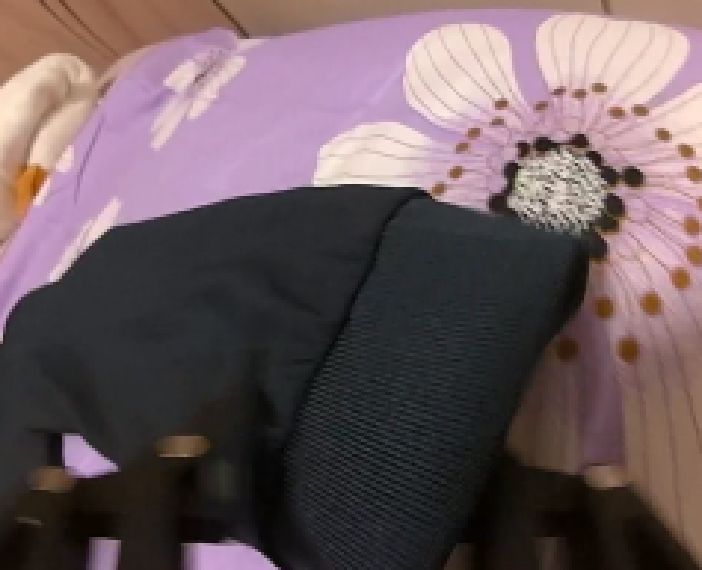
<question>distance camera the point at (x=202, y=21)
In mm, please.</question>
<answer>The point at (x=202, y=21) sits about 1245 mm away.</answer>
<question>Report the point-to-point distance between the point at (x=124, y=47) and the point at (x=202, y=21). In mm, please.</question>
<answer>~282 mm</answer>
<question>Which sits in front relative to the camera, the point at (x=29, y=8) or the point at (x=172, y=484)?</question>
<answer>The point at (x=172, y=484).</answer>
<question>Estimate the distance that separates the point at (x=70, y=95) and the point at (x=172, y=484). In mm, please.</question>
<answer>About 872 mm, straight-line.</answer>
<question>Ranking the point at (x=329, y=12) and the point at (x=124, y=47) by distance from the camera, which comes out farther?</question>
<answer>I think the point at (x=124, y=47).</answer>
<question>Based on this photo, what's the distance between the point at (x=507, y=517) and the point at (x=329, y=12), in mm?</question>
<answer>Best guess: 1109 mm.</answer>
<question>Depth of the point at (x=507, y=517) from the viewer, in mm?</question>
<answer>67 mm, roughly.</answer>
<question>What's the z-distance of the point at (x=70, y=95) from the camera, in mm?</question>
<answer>The camera is 667 mm from the point at (x=70, y=95).</answer>
